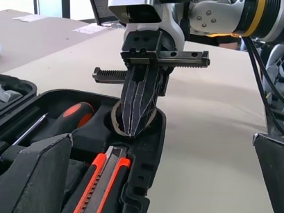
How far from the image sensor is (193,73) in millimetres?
504

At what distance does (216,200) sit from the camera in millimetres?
221

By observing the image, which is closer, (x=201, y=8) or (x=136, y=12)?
(x=136, y=12)

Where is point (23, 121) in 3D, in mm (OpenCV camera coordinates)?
(-113, 15, 261)

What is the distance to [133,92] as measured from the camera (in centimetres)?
25.6

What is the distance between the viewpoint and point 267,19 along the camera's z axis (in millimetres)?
310

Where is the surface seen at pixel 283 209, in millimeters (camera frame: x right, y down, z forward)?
(43, 31, 81)

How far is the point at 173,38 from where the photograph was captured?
27.5 cm

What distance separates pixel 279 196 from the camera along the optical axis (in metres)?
0.084

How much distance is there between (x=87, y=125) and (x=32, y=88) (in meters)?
0.098

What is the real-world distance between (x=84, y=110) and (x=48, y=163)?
0.208 m

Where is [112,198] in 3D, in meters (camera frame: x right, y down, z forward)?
(-0.020, 0.063, 0.184)

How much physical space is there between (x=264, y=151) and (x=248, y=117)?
28.4 cm

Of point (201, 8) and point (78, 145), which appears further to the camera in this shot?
point (201, 8)

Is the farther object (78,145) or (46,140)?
(78,145)

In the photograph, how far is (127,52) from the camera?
258 mm

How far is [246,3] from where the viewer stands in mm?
303

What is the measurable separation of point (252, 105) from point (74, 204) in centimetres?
31.1

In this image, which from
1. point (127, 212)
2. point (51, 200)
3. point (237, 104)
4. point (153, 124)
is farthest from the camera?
point (237, 104)

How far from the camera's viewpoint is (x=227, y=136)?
1.031 feet

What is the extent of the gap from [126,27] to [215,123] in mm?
157

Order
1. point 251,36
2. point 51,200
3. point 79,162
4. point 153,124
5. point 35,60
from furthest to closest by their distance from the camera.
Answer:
point 35,60 → point 251,36 → point 153,124 → point 79,162 → point 51,200

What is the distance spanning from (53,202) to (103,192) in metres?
0.112
